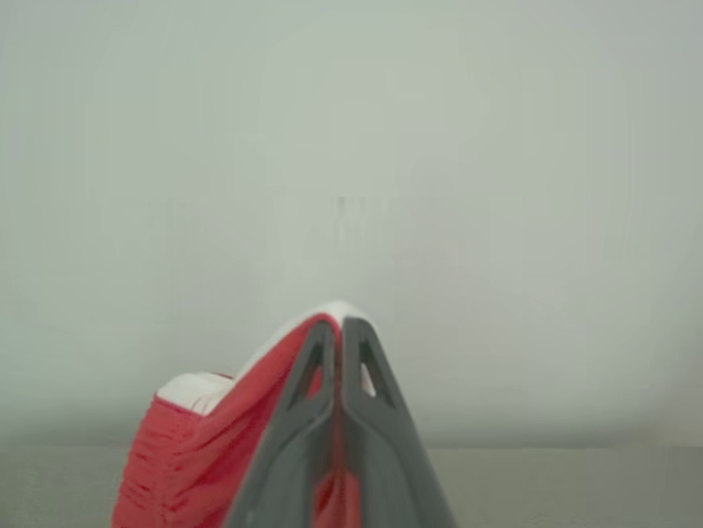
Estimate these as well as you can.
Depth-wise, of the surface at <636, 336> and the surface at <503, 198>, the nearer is the surface at <503, 198>.
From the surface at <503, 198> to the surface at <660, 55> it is 19.3 centimetres.
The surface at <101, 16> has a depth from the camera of 38.3 centimetres.
